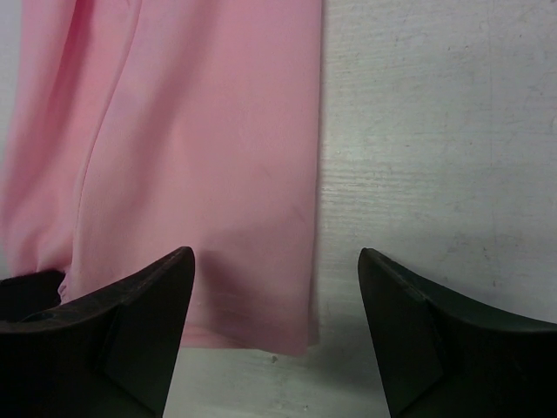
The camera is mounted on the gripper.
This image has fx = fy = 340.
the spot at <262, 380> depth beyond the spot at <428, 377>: 3 in
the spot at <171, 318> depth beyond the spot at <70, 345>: 2 in
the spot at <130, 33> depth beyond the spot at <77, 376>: 5 in
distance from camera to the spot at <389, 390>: 4 in
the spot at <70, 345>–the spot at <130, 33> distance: 8 in
